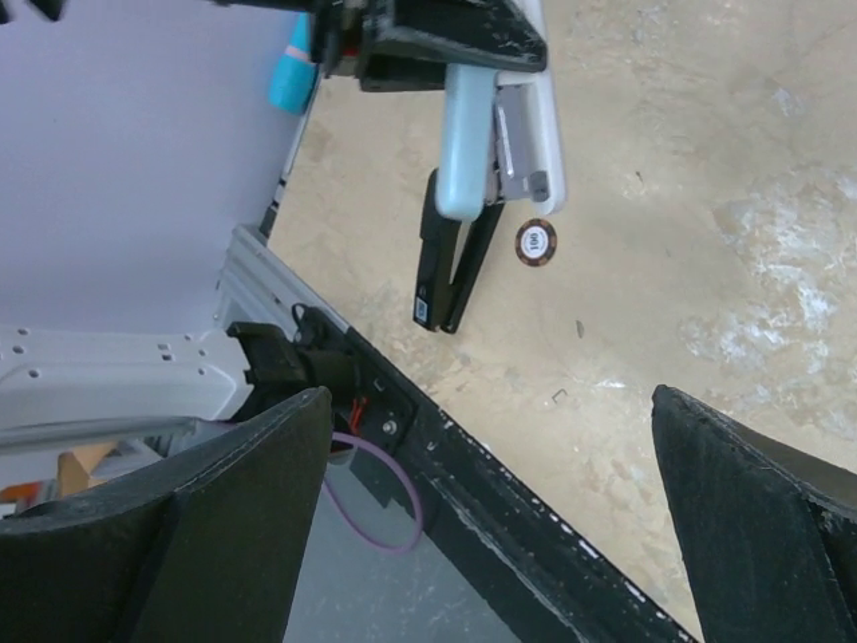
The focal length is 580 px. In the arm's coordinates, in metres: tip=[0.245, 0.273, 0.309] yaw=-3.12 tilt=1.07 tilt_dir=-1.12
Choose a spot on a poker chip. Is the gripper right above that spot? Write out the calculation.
Poker chip: at (534, 247)
Going straight down, the gripper lands at: (760, 410)
Gap right in the picture: about -0.168 m
Gap up in the picture: about 0.133 m
Picture right, in the arm's axes = (cos(yaw), sin(yaw)) = (cos(-3.12), sin(-3.12)) = (-1.000, -0.022)
Picture up, in the arm's axes = (-sin(yaw), cos(yaw)) = (0.022, -1.000)
Move = gap right * picture right + gap up * picture up = -0.168 * (-1.000, -0.022) + 0.133 * (0.022, -1.000) = (0.171, -0.129) m
New position = tip + move = (0.245, 0.273) + (0.171, -0.129) = (0.416, 0.144) m
Length of the move = sqrt(0.171^2 + (-0.129)^2) = 0.214 m
Lined up (within 0.02 m)? 0.214 >= 0.02, so no
